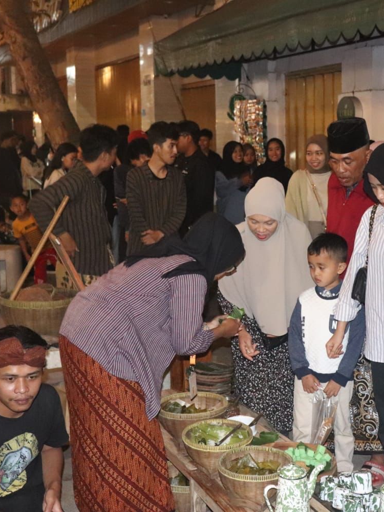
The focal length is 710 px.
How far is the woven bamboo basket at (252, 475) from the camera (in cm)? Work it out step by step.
Edges: (280, 450), (243, 503)
True size ≈ 25.5 cm
Apparent size = sqrt((280 - 243)^2 + (503 - 450)^2) = 65 px
Depth = focal length * true size / apparent size = 710 * 25.5 / 65 = 278.5 cm
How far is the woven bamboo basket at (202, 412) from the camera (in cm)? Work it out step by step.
Edges: (163, 427), (223, 395)
True size ≈ 34.5 cm
Apparent size = sqrt((223 - 163)^2 + (427 - 395)^2) = 68 px
Depth = focal length * true size / apparent size = 710 * 34.5 / 68 = 360.2 cm
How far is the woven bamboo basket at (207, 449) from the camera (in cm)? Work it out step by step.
Edges: (201, 467), (247, 425)
True size ≈ 27.6 cm
Apparent size = sqrt((247 - 201)^2 + (467 - 425)^2) = 62 px
Depth = focal length * true size / apparent size = 710 * 27.6 / 62 = 316.1 cm
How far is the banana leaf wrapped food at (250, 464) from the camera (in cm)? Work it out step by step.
Edges: (230, 461), (277, 470)
True size ≈ 20.2 cm
Apparent size = sqrt((277 - 230)^2 + (470 - 461)^2) = 48 px
Depth = focal length * true size / apparent size = 710 * 20.2 / 48 = 298.8 cm
